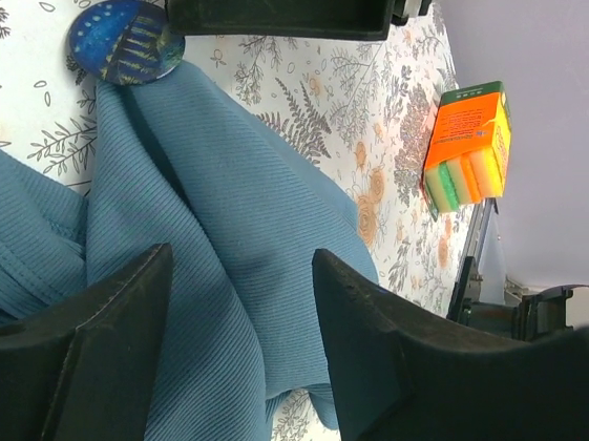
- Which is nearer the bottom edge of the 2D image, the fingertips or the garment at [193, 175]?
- The fingertips are nearer the bottom of the 2D image than the garment at [193, 175].
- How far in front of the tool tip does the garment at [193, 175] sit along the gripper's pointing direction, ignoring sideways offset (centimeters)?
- Approximately 2.7 cm.
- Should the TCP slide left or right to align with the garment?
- Left, that's it.
